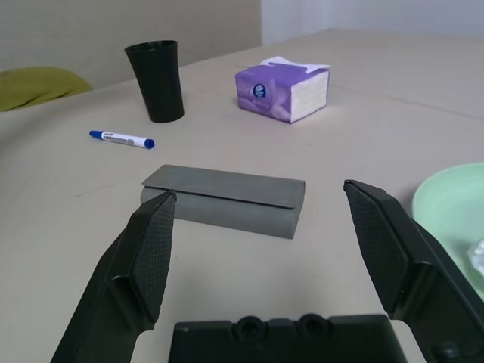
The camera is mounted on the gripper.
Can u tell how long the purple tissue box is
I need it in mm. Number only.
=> 152
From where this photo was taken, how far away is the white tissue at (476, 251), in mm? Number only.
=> 200
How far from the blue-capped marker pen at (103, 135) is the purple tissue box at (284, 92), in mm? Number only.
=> 287
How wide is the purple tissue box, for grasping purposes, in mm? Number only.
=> 98
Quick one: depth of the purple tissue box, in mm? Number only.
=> 435
